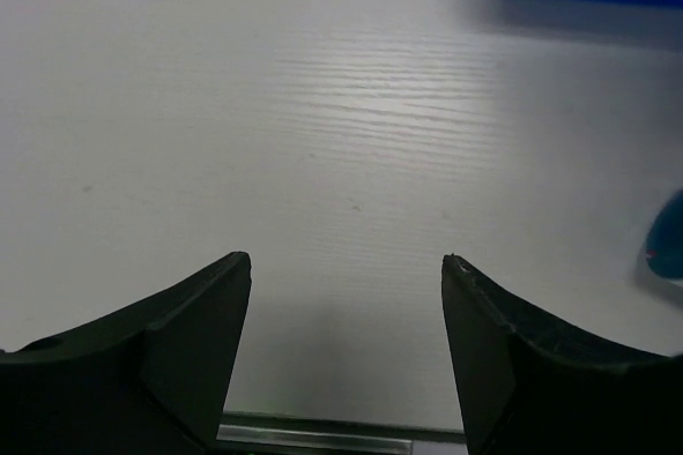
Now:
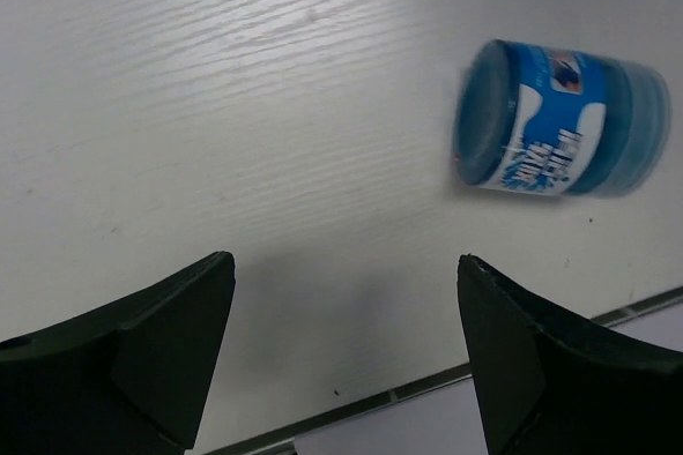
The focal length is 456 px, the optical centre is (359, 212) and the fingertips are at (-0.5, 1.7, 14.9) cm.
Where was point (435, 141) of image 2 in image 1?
[630, 235]
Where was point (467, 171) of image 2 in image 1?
[663, 266]
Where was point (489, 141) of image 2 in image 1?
out of view
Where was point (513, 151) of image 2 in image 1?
out of view
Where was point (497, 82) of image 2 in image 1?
out of view
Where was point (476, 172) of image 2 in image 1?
[680, 267]
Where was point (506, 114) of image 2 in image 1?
out of view
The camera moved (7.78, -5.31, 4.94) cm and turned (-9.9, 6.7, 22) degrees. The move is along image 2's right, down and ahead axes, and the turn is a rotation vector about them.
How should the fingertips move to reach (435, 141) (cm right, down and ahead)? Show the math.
In image 1: (630, 235)
Lens distortion: small
Corrected for the turn = (630, 235) rotated by (9.9, -6.7, -22) degrees = (544, 68)
Shift in x = 544 - 435 = 109 px
Pixels from centre = 544 - 359 = 185 px
Depth = (focal length * move right - pixels from centre * move ahead) / shift = (456 * 7.78 - 185 * 4.94) / 109 = (3547.68 - 913.9) / 109 = 2633.78 / 109 = 24.2 cm
Right of the camera = (x - centre x) * depth / focal length = (435 - 359) * 24.2 / 456 = 4.0 cm
Down from the camera = (y - centre y) * depth / focal length = (141 - 212) * 24.2 / 456 = -3.8 cm
Offset = (right, down, depth) - fingertips = (4.0, -3.8, 24.2) - (-0.5, 1.7, 14.9) = (4.5, -5.5, 9.3) cm
Between the fingers? no
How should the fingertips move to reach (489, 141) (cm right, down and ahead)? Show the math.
In image 1: out of view, so can't triangulate
Depth by eye: about 18.0 cm
Right of the camera = (x - centre x) * depth / focal length = (489 - 359) * 18.0 / 456 = 5.1 cm
Down from the camera = (y - centre y) * depth / focal length = (141 - 212) * 18.0 / 456 = -2.8 cm
Offset = (right, down, depth) - fingertips = (5.1, -2.8, 18.0) - (-0.5, 1.7, 14.9) = (5.6, -4.5, 3.1) cm
Between the fingers? no
